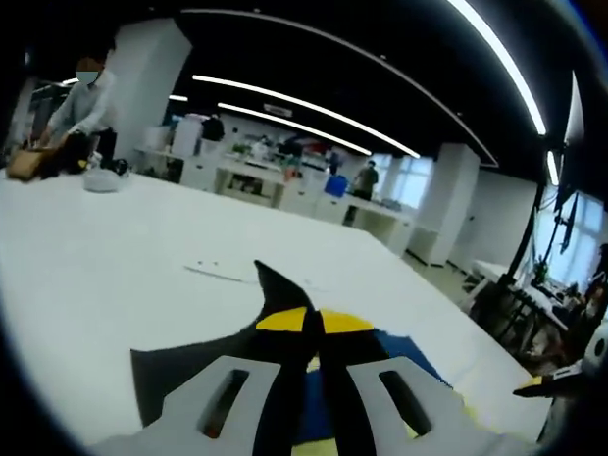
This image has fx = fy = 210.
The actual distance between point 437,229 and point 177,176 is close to 447 cm.
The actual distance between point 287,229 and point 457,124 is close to 371 cm.
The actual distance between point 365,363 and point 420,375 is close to 2 cm.
